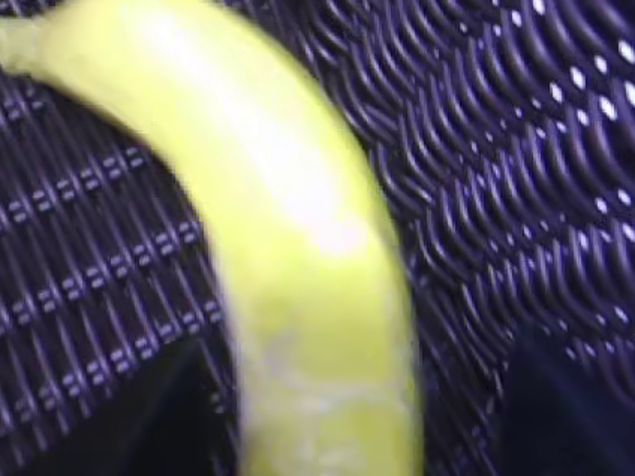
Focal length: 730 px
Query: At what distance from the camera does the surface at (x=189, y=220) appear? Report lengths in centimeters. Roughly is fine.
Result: ~18 centimeters
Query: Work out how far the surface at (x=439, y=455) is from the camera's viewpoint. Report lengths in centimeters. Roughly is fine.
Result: ~18 centimeters
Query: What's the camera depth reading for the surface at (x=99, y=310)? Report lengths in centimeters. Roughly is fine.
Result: ~18 centimeters
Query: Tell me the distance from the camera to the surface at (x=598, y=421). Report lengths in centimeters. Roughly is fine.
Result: ~9 centimeters
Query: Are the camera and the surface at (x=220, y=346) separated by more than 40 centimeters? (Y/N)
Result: N
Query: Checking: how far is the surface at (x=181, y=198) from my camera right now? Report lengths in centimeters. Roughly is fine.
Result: ~18 centimeters
